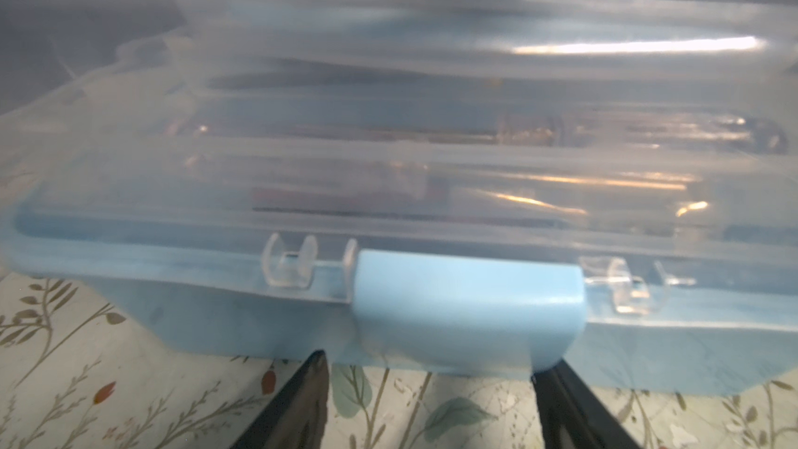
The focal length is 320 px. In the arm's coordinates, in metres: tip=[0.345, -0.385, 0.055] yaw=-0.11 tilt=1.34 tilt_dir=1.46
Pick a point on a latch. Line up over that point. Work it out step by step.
Latch: at (607, 271)
Spot straight below the gripper: (429, 369)
Gap right in the image ≈ 0.041 m
Gap up in the image ≈ 0.004 m
Image right, in the arm's axes = (cos(yaw), sin(yaw)) = (cos(-0.11), sin(-0.11)) = (0.994, -0.110)
Image up, in the arm's axes = (-sin(yaw), cos(yaw)) = (0.110, 0.994)
Move = gap right × image right + gap up × image up = 0.041 × (0.994, -0.110) + 0.004 × (0.110, 0.994) = (0.041, -0.001) m
Goal = tip + move = (0.345, -0.385) + (0.041, -0.001) = (0.386, -0.386) m
Length of the move = √(0.041² + (-0.001)²) = 0.041 m
Lined up to begin with (within 0.02 m)? 0.041 ≥ 0.02, so no
